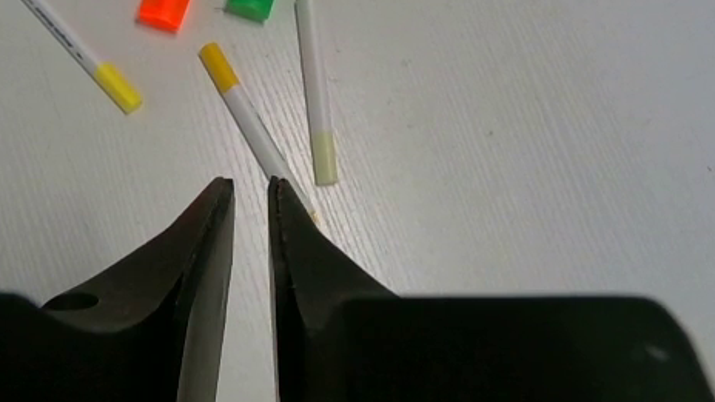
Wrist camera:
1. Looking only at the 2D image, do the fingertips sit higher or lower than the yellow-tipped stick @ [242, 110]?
lower
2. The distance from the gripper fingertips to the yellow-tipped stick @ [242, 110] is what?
21 centimeters
